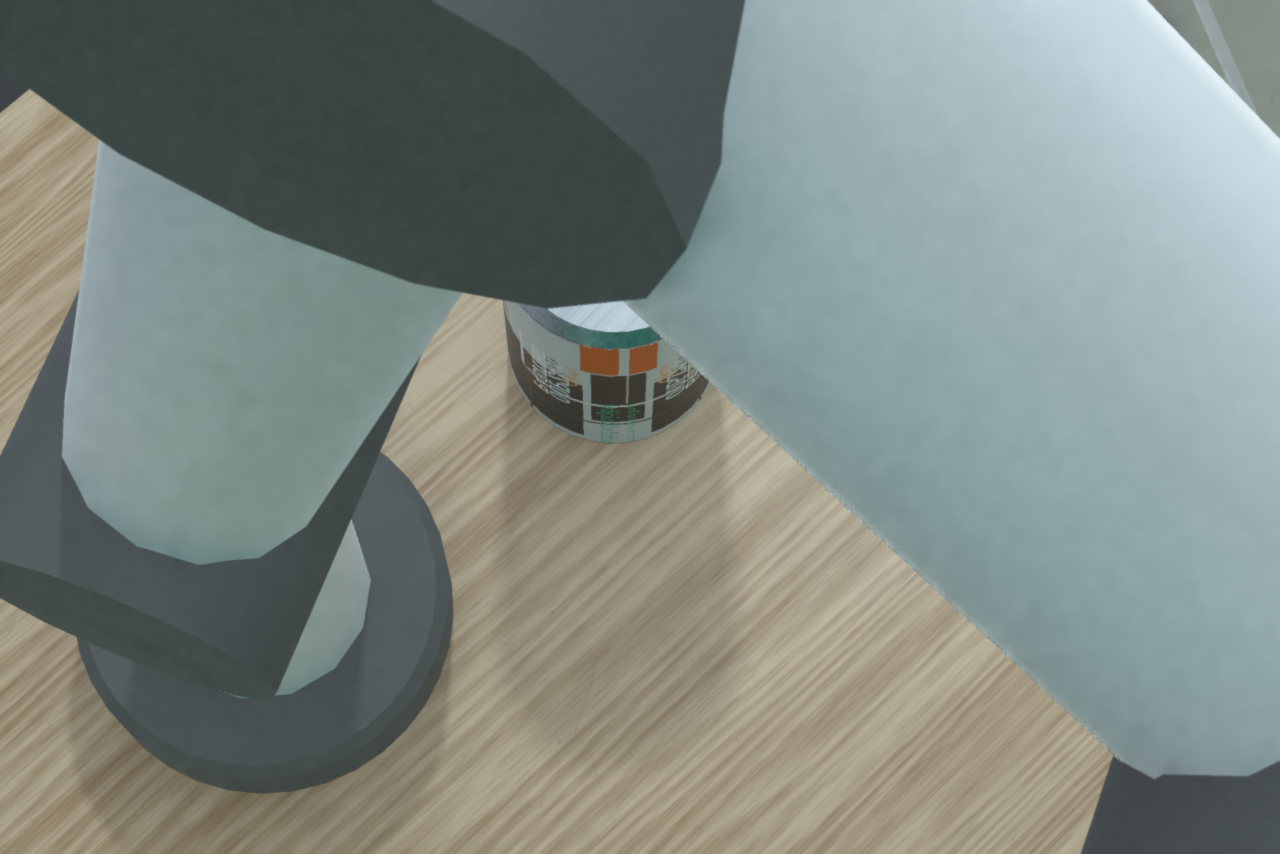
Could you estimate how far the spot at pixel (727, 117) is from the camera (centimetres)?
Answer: 30.0 centimetres.
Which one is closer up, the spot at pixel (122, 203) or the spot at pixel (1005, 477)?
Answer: The spot at pixel (1005, 477).
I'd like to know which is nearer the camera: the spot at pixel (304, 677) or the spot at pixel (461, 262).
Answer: The spot at pixel (461, 262).
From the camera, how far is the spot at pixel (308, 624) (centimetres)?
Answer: 80.8 centimetres.
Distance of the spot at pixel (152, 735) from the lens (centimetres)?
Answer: 86.6 centimetres.
